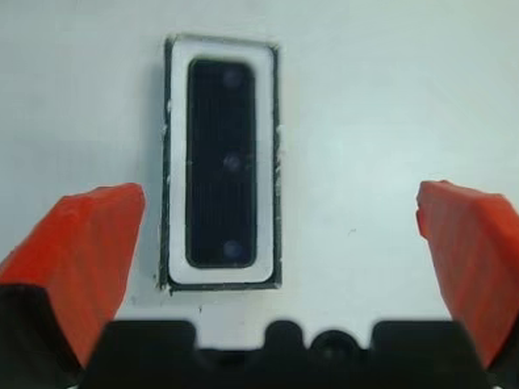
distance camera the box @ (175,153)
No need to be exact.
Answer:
Roughly 16 cm.
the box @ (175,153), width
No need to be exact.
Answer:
Roughly 5 cm.
